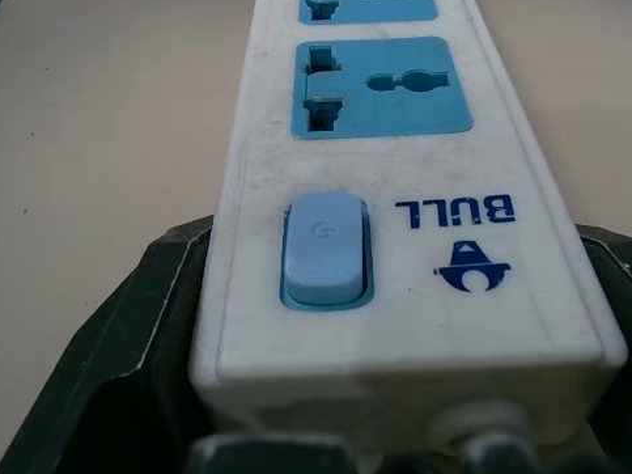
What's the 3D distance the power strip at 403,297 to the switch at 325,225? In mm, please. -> They're about 14 millimetres apart.
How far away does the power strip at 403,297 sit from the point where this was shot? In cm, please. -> It's about 6.7 centimetres away.
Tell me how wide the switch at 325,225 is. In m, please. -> Probably around 0.011 metres.
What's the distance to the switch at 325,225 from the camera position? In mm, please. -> Maybe 71 millimetres.
